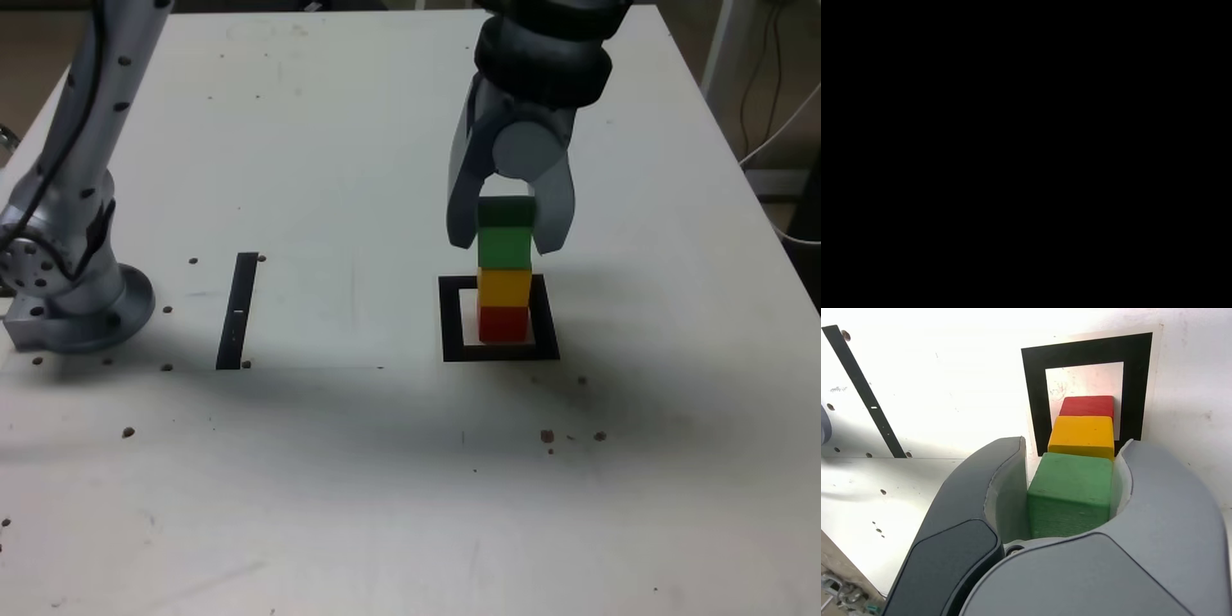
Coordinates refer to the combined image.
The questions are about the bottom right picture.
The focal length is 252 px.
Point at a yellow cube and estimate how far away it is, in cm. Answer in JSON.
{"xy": [1081, 436], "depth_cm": 16.0}
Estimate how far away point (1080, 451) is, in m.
0.154
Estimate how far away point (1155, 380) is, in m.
0.193
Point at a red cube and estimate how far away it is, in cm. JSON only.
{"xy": [1087, 405], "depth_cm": 19.8}
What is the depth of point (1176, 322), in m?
0.168
